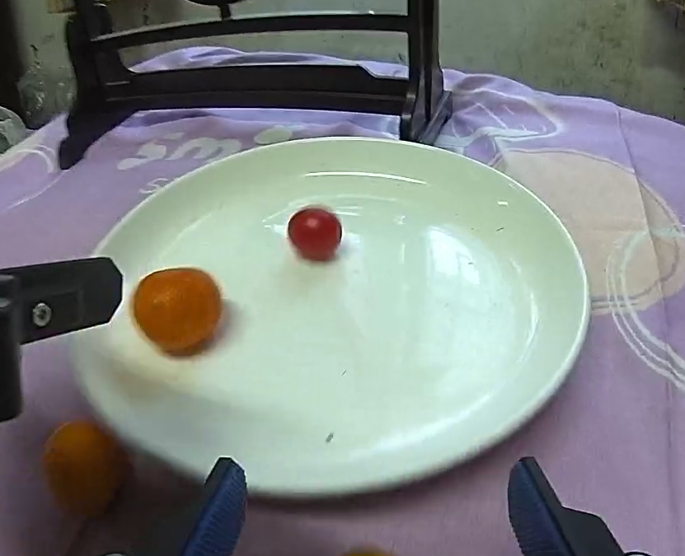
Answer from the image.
What depth would a depth sensor at the camera report for the red cherry tomato at x=315, y=234? [cm] No need to be exact. Answer: 27 centimeters
What depth would a depth sensor at the camera report for the surface at x=260, y=42? [cm] No need to be exact. Answer: 105 centimeters
What depth would a depth sensor at the camera report for the orange mandarin at x=176, y=310? [cm] No need to be exact. Answer: 22 centimeters
What depth would a depth sensor at the camera report for the surface at x=636, y=252? [cm] No need to be exact. Answer: 26 centimeters
What depth would a depth sensor at the camera report for the white plate at x=459, y=353? [cm] No need to be exact. Answer: 22 centimeters
What depth would a depth sensor at the camera report for the loose orange fruit at x=84, y=464? [cm] No need to be exact. Answer: 17 centimeters
